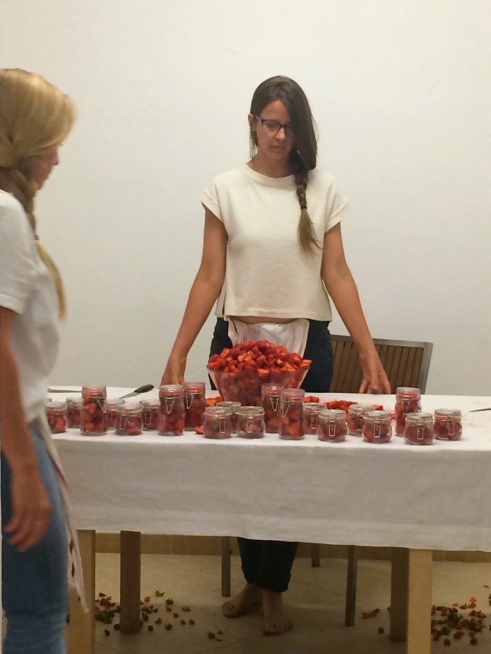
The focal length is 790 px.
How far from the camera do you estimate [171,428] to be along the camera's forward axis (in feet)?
4.63

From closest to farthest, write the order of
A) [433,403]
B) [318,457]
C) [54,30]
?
[318,457] < [433,403] < [54,30]

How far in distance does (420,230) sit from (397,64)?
0.49 metres

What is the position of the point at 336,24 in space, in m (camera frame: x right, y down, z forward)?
(0.26, -0.87, 2.28)

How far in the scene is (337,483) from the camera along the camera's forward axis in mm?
1359

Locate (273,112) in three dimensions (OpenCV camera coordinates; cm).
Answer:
(6, -49, 180)

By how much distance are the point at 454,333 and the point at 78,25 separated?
140 centimetres

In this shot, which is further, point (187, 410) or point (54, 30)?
point (54, 30)

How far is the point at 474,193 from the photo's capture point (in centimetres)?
238

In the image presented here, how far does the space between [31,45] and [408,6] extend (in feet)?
3.48

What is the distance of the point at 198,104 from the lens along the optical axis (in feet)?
7.54

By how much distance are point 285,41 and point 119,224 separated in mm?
710

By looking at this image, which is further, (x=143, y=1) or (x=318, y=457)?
(x=143, y=1)

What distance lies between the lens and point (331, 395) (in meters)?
1.77

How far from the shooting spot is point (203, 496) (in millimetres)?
1378

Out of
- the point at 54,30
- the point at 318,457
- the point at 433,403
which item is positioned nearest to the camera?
the point at 318,457

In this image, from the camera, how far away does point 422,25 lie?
2.28 metres

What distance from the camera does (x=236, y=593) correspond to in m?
2.19

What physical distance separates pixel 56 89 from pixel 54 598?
687 mm

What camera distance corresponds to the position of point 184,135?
7.61 feet

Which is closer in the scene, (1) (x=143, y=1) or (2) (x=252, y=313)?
(2) (x=252, y=313)

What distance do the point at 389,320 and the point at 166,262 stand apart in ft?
2.29

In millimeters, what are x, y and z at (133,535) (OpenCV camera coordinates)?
(-264, 490, 1866)
